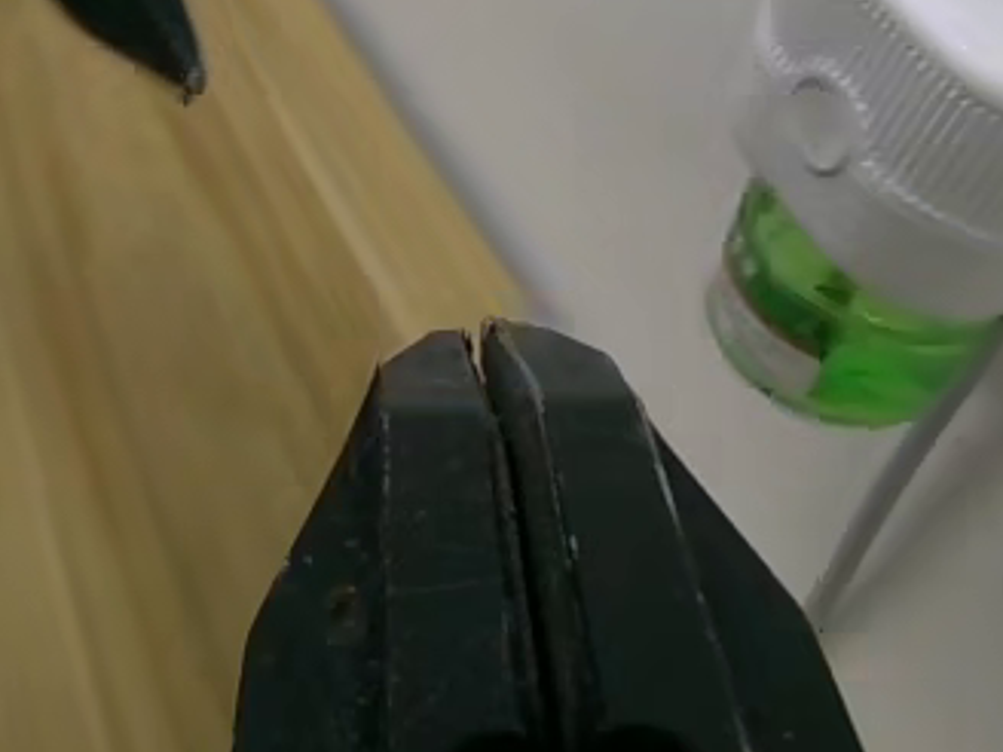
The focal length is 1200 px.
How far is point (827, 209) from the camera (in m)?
0.169
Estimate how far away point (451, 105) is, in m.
0.505
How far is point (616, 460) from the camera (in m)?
0.075
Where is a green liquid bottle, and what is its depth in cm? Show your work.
Pixel: (824, 346)
Endpoints: (723, 266), (940, 391)
Size in pixels = √((940 − 723)² + (391 − 266)²) = 250 px
Actual size ≈ 4.4 cm
Distance from the camera = focal length × actual size ÷ size in pixels = 1200 × 4.4 ÷ 250 = 21.1 cm
